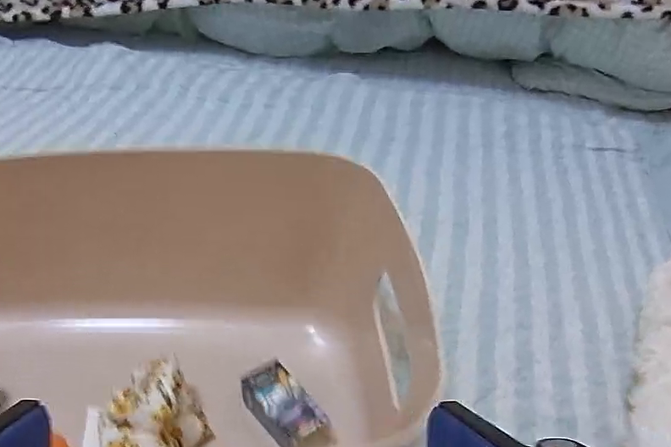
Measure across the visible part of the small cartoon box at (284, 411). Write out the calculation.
Physical size ≈ 2.9 cm
Edges: (264, 428), (307, 393)
Size in the image = sqrt((307 - 264)^2 + (428 - 393)^2) = 55 px
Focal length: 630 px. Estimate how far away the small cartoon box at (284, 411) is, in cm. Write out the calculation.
Depth = focal length * physical size / size in the image = 630 * 2.9 / 55 = 33.2 cm
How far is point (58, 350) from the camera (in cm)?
37.8
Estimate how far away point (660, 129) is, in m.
0.616
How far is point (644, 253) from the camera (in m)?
0.452
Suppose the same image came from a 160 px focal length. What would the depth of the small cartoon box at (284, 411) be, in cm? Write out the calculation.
Depth = focal length * physical size / size in the image = 160 * 2.9 / 55 = 8.4 cm
